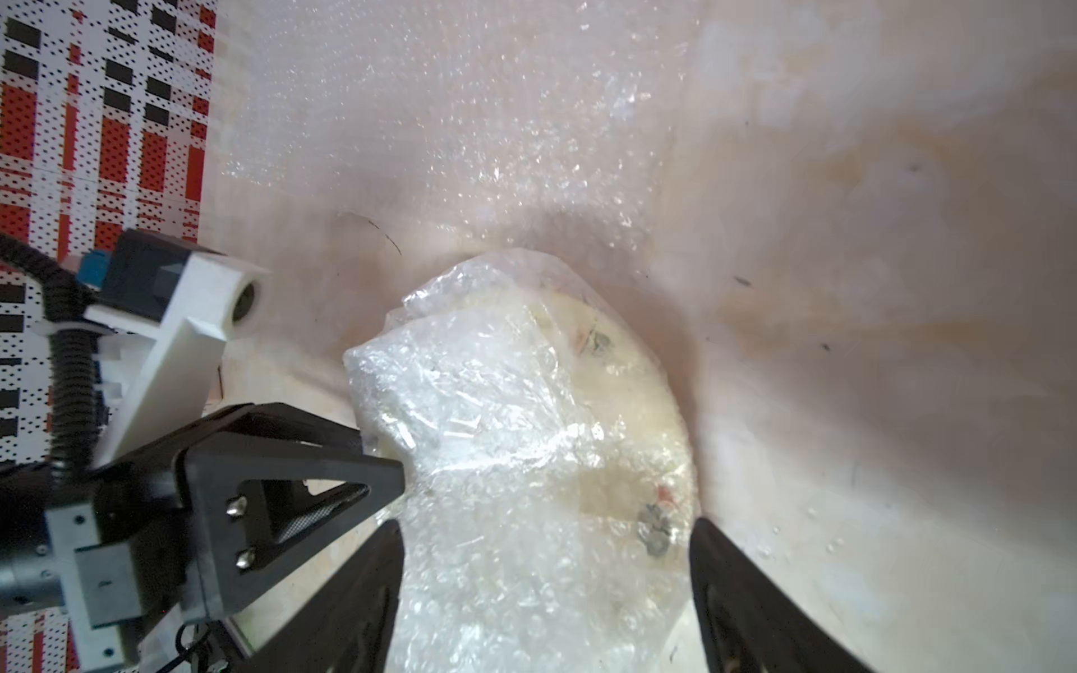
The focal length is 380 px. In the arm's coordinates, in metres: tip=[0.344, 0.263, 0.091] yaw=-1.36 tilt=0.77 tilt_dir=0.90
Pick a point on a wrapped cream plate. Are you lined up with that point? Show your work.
Wrapped cream plate: at (618, 420)
Going straight down, the gripper lands at: (624, 485)
Gap right in the picture ~ 0.000 m
Gap up in the picture ~ 0.024 m
Picture right, in the arm's axes = (cos(yaw), sin(yaw)) = (cos(-1.36), sin(-1.36)) = (0.209, -0.978)
Picture up, in the arm's axes = (-sin(yaw), cos(yaw)) = (0.978, 0.209)
Move = gap right * picture right + gap up * picture up = 0.000 * (0.209, -0.978) + 0.024 * (0.978, 0.209) = (0.023, 0.005) m
Goal = tip + move = (0.344, 0.263) + (0.023, 0.005) = (0.367, 0.268) m
Distance to move = sqrt(0.023**2 + 0.005**2) = 0.024 m
Lined up (within 0.02 m)? 0.024 >= 0.02, so no
